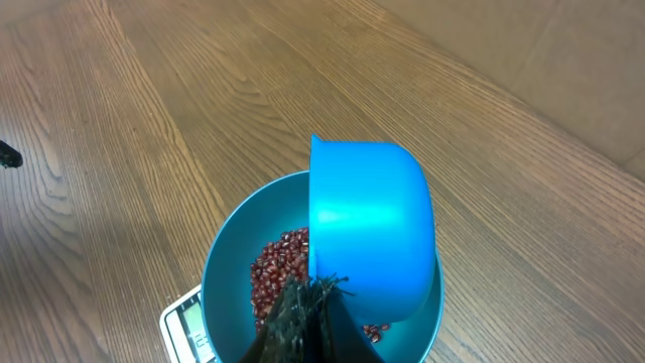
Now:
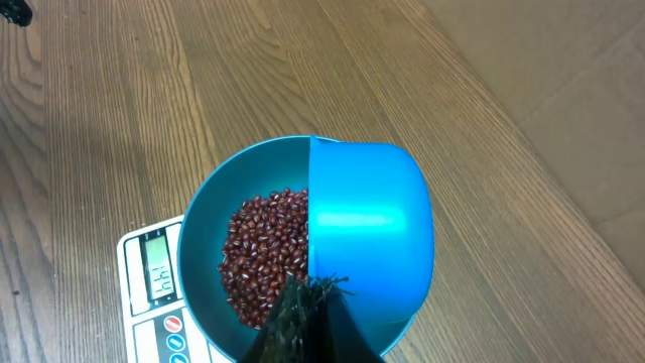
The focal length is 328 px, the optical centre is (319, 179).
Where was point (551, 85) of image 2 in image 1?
[526, 43]
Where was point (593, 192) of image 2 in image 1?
[607, 133]
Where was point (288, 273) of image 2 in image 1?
hidden
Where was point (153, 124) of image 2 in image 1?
[166, 201]
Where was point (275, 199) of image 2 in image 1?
[286, 239]
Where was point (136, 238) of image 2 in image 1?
[174, 311]
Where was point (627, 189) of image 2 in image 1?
[641, 120]
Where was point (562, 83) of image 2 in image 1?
[536, 38]
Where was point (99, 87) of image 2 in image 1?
[112, 182]
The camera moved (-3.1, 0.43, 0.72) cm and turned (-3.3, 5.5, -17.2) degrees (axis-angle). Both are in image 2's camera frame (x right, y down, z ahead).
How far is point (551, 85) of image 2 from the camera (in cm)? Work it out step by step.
In image 1: (526, 43)
Lens distortion: small
Without the rotation = (526, 43) rotated by (3.3, -5.5, 17.2) degrees = (520, 90)
Disparity in x = 520 − 551 = -31 px
Pixels from centre = 520 − 319 = 201 px
Depth = (focal length × move right − pixels from centre × move ahead) ÷ disparity = (328 × (-3.1) − 201 × 0.72) ÷ (-31) = (-1016.8 − 144.72) ÷ (-31) = -1161.52 ÷ (-31) = 37.5 cm
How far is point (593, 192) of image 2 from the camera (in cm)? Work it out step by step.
In image 1: (607, 133)
Lens distortion: small
Without the rotation = (607, 133) rotated by (3.3, -5.5, 17.2) degrees = (560, 195)
Disparity in x = 560 − 593 = -33 px
Pixels from centre = 560 − 319 = 241 px
Depth = (focal length × move right − pixels from centre × move ahead) ÷ disparity = (328 × (-3.1) − 241 × 0.72) ÷ (-33) = (-1016.8 − 173.52) ÷ (-33) = -1190.32 ÷ (-33) = 36.1 cm
